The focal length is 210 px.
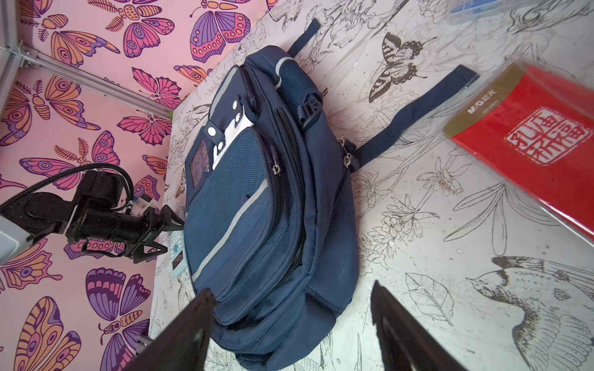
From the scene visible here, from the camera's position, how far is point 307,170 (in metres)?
0.230

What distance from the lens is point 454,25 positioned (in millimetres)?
234

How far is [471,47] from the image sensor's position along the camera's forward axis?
0.220 meters

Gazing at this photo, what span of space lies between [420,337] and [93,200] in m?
0.548

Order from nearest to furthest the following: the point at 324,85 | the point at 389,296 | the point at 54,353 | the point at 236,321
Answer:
the point at 389,296 < the point at 236,321 < the point at 324,85 < the point at 54,353

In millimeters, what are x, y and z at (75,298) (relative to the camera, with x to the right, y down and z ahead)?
(-572, 294, 554)

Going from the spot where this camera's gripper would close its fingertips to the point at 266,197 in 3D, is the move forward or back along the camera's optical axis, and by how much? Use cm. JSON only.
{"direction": "forward", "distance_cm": 12.3}

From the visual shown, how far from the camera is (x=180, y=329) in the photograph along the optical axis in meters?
0.070

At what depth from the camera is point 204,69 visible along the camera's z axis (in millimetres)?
675

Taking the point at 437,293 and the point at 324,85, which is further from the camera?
the point at 324,85

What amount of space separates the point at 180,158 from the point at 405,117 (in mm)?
650

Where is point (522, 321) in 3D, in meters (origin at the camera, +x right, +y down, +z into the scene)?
(0.182, 0.104, 0.165)

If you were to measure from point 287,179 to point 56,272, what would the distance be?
71.4 centimetres

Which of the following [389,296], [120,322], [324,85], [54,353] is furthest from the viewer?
[120,322]

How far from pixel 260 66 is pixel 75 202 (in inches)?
16.38

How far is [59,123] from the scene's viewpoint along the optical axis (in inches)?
23.92

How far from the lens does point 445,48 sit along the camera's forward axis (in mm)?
235

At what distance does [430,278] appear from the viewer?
0.680 ft

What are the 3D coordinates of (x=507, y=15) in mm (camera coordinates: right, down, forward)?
(212, -152, 205)

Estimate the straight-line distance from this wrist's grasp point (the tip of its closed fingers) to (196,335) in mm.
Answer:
38

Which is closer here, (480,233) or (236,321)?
(480,233)

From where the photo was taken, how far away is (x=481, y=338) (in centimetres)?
17.8

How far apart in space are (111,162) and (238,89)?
601mm

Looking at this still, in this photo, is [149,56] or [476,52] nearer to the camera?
[476,52]

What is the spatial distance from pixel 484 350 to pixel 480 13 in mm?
303

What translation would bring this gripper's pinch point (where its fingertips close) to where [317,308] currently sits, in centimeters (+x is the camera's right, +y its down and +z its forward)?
(3.0, 7.9, 13.1)

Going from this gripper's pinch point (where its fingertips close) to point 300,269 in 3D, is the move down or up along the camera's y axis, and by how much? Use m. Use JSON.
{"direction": "down", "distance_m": 0.030}
